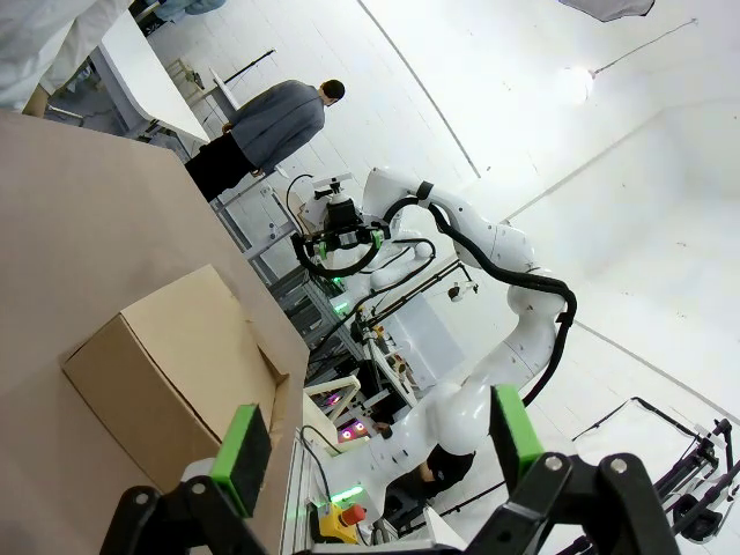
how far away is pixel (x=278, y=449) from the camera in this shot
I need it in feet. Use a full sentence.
The estimated depth of pixel (x=278, y=449) from the camera is 1.8 ft.
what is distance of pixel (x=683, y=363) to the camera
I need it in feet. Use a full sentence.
The z-distance from the camera to pixel (x=683, y=363) is 8.1 ft.
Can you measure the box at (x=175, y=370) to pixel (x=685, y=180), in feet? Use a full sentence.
Pixel (x=685, y=180) lies at a distance from the box at (x=175, y=370) of about 18.9 ft.
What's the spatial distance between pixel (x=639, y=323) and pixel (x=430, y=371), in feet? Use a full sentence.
The distance from pixel (x=639, y=323) to pixel (x=430, y=371) is 6.8 ft.
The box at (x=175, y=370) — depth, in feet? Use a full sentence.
Along the camera's viewing axis, the box at (x=175, y=370) is 1.0 ft out.
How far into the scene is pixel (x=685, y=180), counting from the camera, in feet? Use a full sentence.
Pixel (x=685, y=180) is at a depth of 13.5 ft.
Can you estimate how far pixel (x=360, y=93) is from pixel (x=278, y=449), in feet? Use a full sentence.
Measured point to point, pixel (x=278, y=449) and pixel (x=360, y=93) are 12.5 ft apart.
